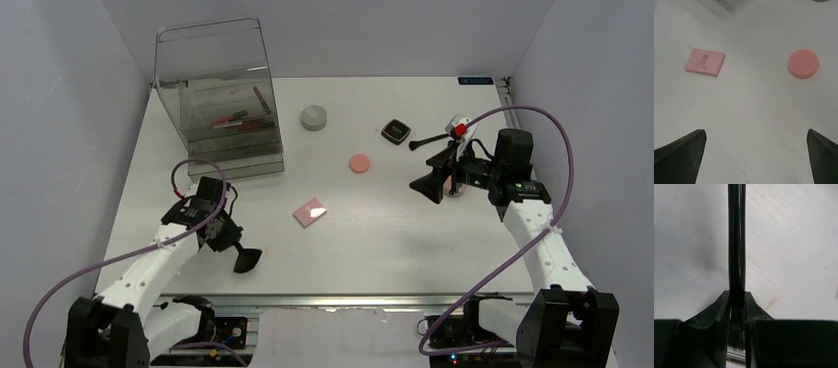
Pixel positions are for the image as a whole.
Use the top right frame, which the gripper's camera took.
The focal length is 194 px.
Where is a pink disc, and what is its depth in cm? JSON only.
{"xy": [803, 63], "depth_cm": 35.4}
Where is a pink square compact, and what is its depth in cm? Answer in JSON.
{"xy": [705, 62], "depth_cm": 39.6}
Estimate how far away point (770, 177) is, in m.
0.311
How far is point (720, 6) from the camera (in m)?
0.456
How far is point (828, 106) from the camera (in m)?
0.336
